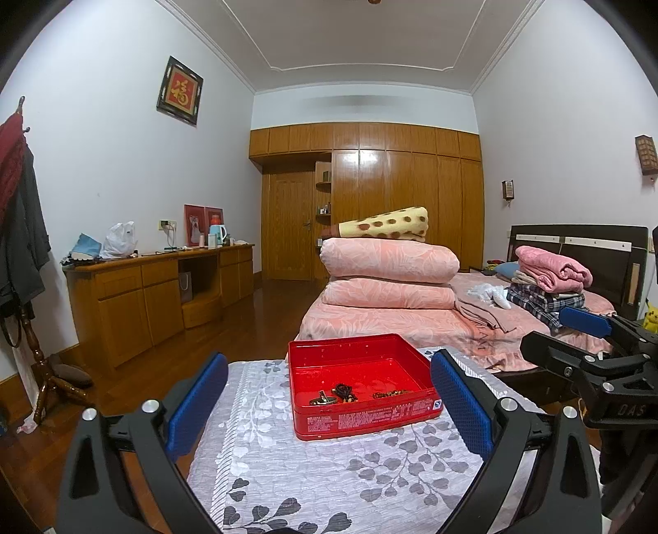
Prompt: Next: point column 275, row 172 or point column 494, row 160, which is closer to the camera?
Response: It's point column 494, row 160.

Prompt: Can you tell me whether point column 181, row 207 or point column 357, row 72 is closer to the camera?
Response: Pretty sure it's point column 181, row 207.

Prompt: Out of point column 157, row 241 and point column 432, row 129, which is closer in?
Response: Point column 157, row 241 is in front.

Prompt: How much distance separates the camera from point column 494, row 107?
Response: 2.31 m or so.

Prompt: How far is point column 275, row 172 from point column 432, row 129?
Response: I'd say 2.66 m.

